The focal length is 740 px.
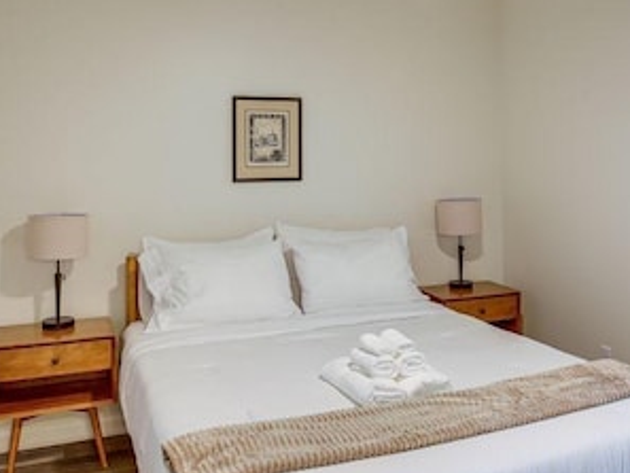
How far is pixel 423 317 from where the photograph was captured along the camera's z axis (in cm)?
350

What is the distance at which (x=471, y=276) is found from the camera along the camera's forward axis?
14.8 ft

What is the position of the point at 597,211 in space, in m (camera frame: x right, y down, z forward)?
(1.48, -0.13, 3.70)

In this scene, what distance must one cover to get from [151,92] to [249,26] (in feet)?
2.02

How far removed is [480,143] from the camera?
4.46 meters

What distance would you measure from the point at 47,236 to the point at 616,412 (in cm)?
249

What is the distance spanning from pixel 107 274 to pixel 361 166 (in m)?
1.45

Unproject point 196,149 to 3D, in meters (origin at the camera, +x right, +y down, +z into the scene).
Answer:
(-0.60, -0.46, 3.93)

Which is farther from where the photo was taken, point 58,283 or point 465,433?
point 58,283

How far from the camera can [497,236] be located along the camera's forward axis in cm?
455

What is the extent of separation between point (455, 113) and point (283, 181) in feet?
3.77

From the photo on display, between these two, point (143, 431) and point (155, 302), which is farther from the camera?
point (155, 302)

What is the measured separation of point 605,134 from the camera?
141 inches

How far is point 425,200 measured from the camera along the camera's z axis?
14.3 feet

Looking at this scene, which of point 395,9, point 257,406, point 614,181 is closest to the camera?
point 257,406

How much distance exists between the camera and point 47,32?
3.69m

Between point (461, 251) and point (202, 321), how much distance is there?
1.62 m

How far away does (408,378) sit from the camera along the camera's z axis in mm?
2431

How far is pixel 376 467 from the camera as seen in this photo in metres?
1.89

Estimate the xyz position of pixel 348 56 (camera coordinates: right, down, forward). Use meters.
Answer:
(0.20, -1.02, 4.14)

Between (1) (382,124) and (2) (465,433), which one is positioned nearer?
(2) (465,433)

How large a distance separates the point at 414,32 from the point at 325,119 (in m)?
0.77

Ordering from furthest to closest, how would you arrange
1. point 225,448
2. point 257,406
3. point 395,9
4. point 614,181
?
point 395,9 → point 614,181 → point 257,406 → point 225,448
